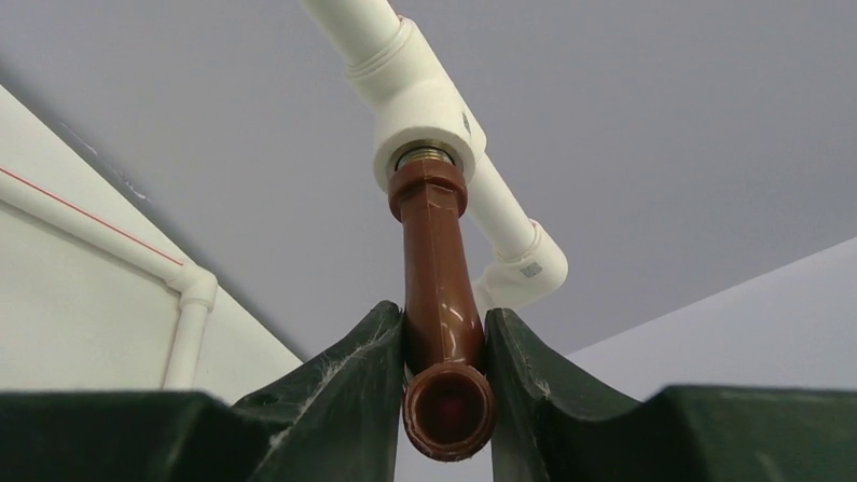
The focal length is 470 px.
(1) Figure out the distance from the fingertips to the brown faucet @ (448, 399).
A) 4.5 centimetres
B) 7.6 centimetres
C) 2.6 centimetres
Solution: A
